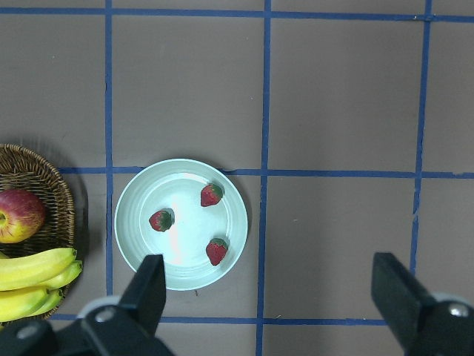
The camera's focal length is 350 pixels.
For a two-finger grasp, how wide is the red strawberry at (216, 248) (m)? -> 0.030
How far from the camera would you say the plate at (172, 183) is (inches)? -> 20.8
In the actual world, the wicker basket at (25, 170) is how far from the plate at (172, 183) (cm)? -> 22.0
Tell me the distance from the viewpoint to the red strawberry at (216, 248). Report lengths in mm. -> 509
